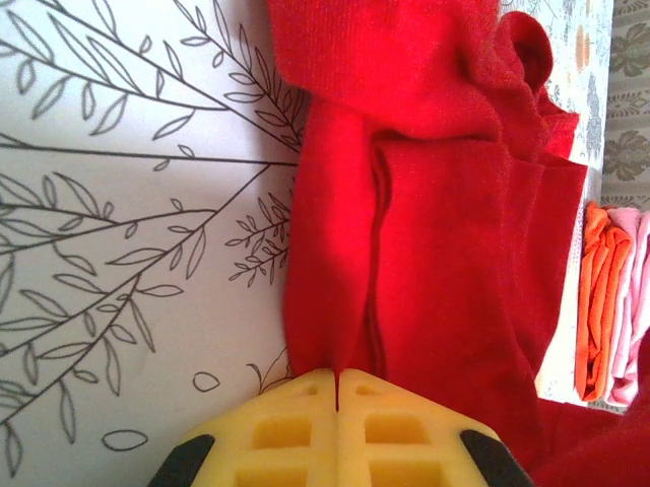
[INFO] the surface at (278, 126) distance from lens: 0.084 m
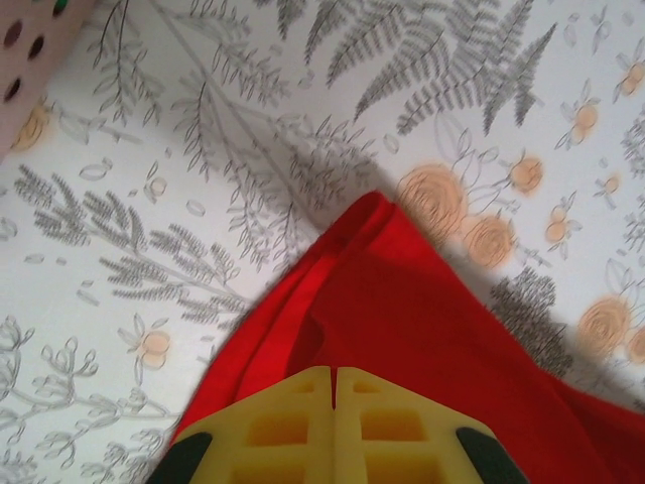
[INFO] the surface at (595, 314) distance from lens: 0.234 m
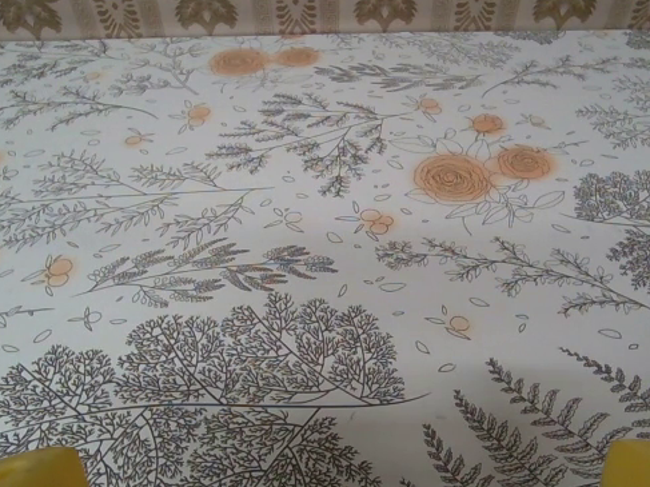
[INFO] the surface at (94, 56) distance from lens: 0.376 m
